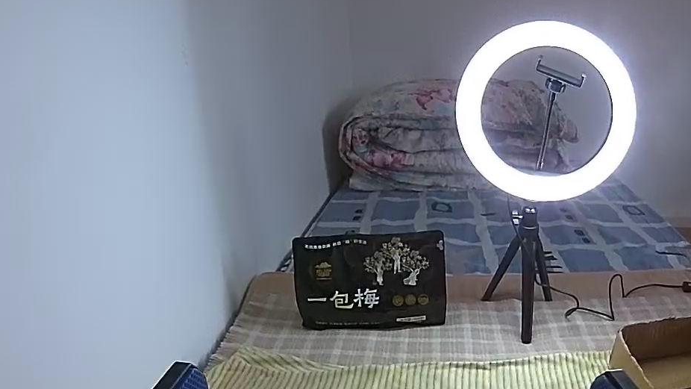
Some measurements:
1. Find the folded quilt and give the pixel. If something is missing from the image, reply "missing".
x=398, y=134
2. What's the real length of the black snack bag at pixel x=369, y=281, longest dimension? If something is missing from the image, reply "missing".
Maybe 0.238 m.
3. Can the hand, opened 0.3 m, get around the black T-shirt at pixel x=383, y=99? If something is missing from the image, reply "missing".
missing
